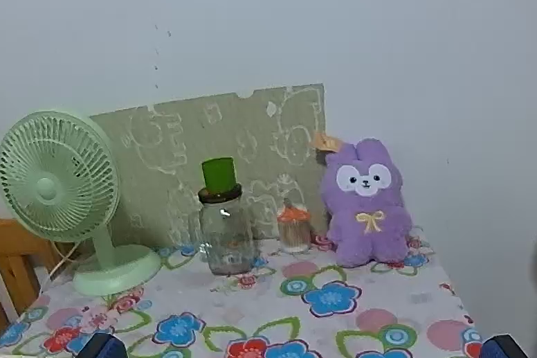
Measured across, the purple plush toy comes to 12 cm.
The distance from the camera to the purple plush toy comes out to 69 cm.
